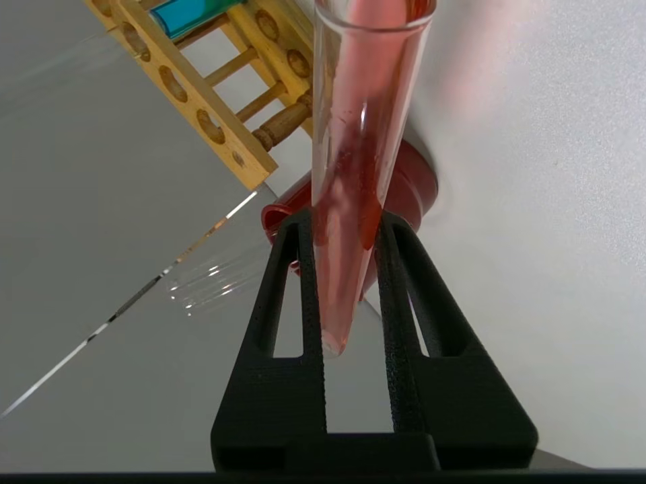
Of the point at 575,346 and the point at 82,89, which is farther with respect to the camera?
the point at 82,89

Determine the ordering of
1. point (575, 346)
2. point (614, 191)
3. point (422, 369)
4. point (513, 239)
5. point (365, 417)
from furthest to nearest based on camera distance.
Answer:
point (365, 417) > point (575, 346) > point (513, 239) > point (614, 191) > point (422, 369)

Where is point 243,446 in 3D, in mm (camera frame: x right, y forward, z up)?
(-12, 67, -32)

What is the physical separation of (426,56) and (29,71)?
364 millimetres

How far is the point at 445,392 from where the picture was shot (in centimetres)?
7.5

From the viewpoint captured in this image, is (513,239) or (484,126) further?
(513,239)

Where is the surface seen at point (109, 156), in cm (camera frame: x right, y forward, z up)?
(-20.4, 40.5, 8.2)

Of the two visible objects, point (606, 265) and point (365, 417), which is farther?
point (365, 417)

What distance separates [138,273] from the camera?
409 mm

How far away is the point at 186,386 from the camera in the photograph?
1.378ft

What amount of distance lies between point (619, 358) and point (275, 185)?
1.054 feet

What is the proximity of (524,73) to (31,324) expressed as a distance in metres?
0.41

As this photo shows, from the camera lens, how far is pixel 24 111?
38.0cm

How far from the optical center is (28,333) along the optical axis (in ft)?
1.21

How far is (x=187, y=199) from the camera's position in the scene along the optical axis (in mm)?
432

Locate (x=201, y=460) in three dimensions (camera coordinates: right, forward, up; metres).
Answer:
(-0.119, 0.421, -0.214)

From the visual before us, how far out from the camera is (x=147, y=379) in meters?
0.41

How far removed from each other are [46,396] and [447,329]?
1.338 feet

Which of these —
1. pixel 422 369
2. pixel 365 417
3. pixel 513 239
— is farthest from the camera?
pixel 365 417

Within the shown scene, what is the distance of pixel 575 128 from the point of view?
0.20 m

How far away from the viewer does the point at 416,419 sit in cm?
7.4

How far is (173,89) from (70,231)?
221 mm

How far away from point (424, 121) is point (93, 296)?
12.85 inches
